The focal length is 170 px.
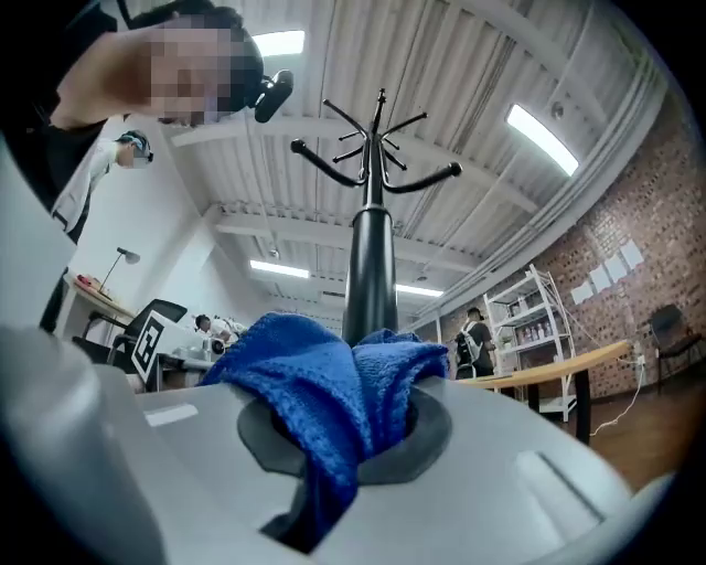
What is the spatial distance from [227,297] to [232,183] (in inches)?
109.49

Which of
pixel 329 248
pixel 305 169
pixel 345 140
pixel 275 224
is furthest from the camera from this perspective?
pixel 329 248

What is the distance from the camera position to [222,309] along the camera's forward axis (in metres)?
3.483

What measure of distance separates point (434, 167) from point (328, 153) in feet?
4.693

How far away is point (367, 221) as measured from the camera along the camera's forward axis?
20.0 cm

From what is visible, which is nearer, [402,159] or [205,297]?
[402,159]

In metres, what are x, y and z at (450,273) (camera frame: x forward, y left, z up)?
(3.761, -2.503, 0.127)

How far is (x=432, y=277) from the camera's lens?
396.3cm

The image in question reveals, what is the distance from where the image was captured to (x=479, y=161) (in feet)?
5.344

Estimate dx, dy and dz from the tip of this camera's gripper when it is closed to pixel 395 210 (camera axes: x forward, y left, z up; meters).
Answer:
(2.459, -0.756, 1.169)

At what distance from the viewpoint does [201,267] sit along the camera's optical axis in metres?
2.423

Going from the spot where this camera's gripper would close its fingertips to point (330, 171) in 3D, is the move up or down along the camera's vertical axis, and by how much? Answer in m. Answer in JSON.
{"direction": "up", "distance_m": 0.201}

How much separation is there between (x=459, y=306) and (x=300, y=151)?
4.911 metres

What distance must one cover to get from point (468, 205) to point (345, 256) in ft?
8.612

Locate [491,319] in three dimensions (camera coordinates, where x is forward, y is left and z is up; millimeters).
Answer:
(2286, -2411, -703)

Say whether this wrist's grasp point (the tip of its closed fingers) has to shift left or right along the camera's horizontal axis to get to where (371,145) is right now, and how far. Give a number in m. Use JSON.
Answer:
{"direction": "right", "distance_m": 0.063}

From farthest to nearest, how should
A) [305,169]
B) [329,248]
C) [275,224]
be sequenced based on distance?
1. [329,248]
2. [275,224]
3. [305,169]

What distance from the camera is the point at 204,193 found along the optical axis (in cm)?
223.6

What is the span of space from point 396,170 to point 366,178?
225.0 cm

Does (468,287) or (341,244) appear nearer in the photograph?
(341,244)

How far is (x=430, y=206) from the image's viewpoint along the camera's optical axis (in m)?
2.408

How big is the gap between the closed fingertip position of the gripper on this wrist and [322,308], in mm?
5532

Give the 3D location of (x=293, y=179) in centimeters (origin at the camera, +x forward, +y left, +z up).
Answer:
(223.7, 84.5, 150.0)

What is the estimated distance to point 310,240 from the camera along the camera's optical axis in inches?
111.30

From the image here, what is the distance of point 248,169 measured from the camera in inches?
81.01

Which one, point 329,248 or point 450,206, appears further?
point 329,248

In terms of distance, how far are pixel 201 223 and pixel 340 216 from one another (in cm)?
247.7
